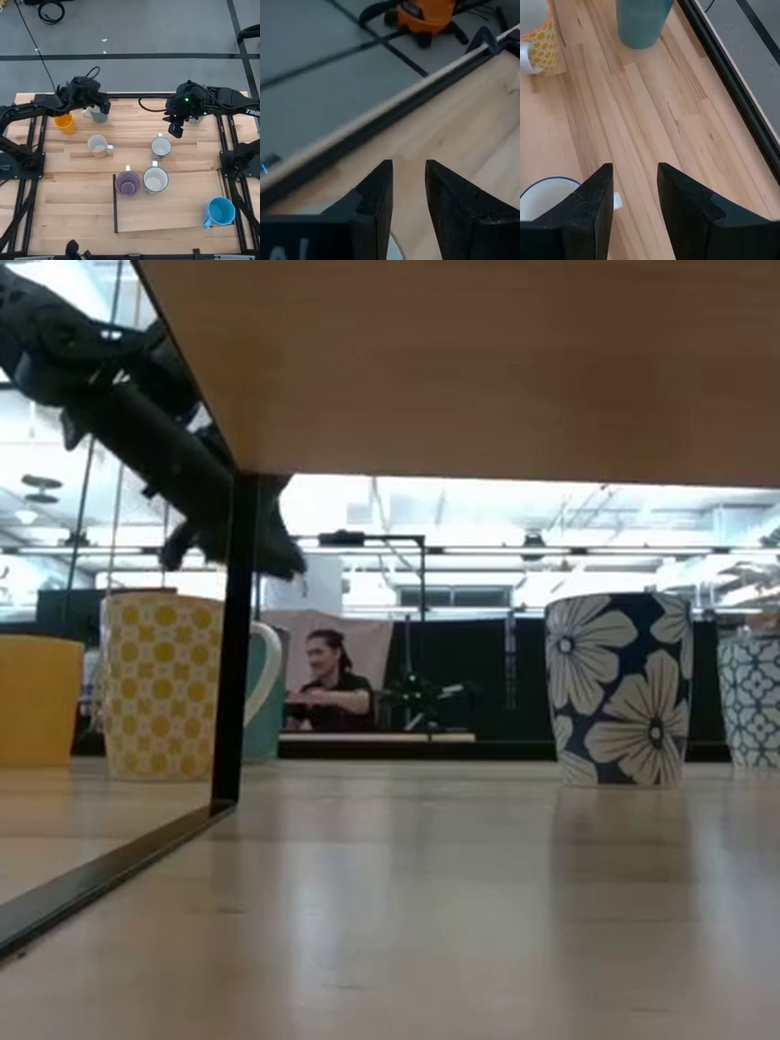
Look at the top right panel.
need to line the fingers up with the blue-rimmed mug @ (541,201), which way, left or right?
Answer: left
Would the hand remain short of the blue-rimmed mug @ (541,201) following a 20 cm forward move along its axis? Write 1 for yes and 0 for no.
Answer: 0
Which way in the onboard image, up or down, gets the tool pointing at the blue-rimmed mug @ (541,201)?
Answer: down
